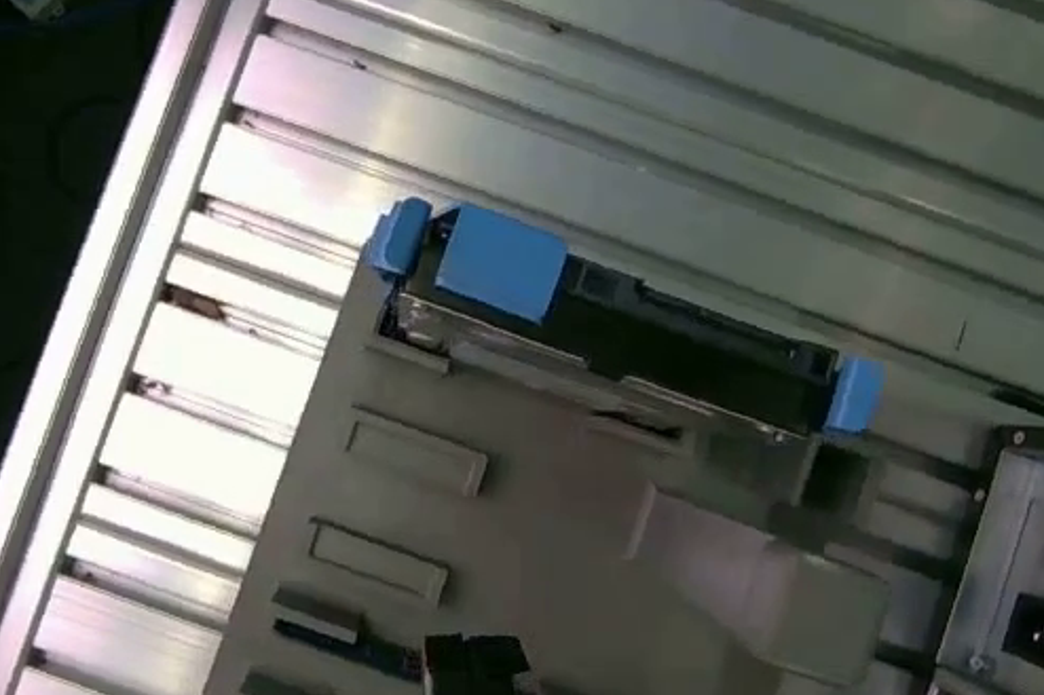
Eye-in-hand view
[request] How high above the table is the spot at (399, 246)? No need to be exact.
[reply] 0.16 m
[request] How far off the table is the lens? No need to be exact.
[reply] 0.35 m
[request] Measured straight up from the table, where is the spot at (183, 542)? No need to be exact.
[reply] 0.00 m
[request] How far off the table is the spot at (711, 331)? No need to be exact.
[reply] 0.15 m
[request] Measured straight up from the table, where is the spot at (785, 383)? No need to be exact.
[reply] 0.15 m
